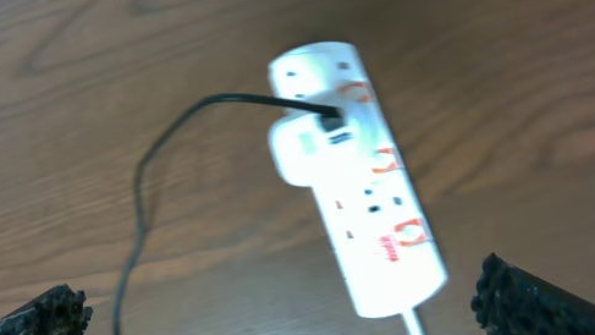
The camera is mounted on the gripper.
depth from camera for the spot at (510,110)
In m, please. 0.316 m
Check: the spot at (117,317) nearer than 0.5 m to camera? Yes
How much distance separates the camera from the spot at (185,331) (m)? 0.325 m
